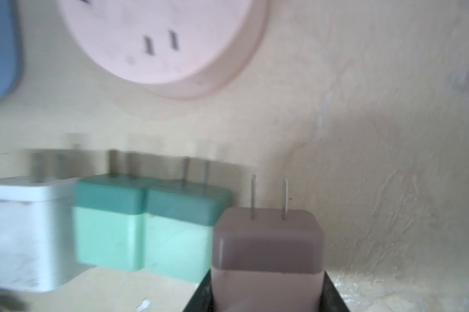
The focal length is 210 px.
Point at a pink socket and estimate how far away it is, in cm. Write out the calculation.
Position in the image: (164, 32)
Endpoints: (76, 41), (260, 41)
Size in pixels = 260 - 76 = 184 px
True size ≈ 9.2 cm
Distance = focal length · true size / size in pixels = 210 · 9.2 / 184 = 10.5 cm
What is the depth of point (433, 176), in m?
0.114
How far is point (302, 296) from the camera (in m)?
0.072
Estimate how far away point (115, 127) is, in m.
0.134
